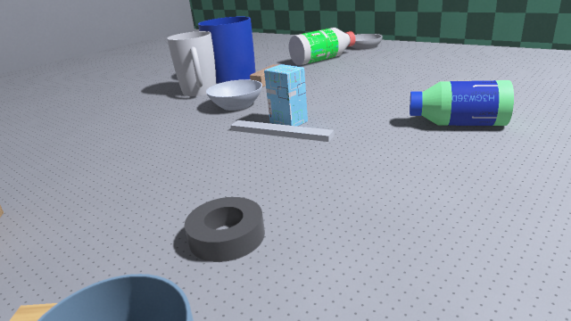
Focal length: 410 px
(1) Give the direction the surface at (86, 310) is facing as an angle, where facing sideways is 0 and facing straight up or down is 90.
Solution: 1 deg.
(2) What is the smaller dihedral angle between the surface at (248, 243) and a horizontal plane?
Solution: 90 deg.
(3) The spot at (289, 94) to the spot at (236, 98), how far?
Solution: 11.0 centimetres.
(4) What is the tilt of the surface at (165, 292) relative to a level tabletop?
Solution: 90 deg.
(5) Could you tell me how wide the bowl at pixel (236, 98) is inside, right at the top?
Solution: 8.4 centimetres.
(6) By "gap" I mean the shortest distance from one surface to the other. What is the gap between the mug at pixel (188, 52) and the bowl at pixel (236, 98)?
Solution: 2.9 centimetres.
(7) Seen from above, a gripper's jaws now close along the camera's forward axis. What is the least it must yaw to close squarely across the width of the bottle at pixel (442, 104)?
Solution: 13 deg.
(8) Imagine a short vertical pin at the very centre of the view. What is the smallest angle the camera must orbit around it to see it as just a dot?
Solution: 63 deg.
